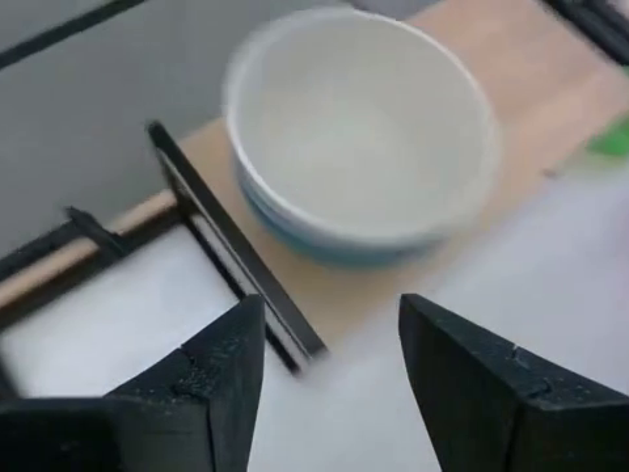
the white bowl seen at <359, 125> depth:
26.8 cm
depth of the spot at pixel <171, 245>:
46.4 cm
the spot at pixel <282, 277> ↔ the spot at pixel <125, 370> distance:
21.9 cm
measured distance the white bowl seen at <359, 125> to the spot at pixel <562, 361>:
37.2 cm
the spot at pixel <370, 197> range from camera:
25.1 cm
